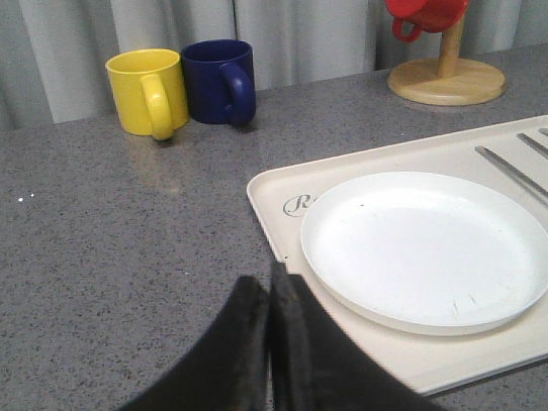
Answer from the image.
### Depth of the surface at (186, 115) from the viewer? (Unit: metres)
Roughly 0.621 metres.

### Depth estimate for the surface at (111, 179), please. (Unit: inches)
Roughly 20.6 inches.

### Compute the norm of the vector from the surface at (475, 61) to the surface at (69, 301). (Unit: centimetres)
Roughly 61.0 centimetres.

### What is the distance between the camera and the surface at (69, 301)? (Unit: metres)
Roughly 0.378 metres.

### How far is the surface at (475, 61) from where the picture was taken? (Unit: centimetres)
Roughly 70.1 centimetres.

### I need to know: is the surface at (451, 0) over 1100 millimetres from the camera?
No.

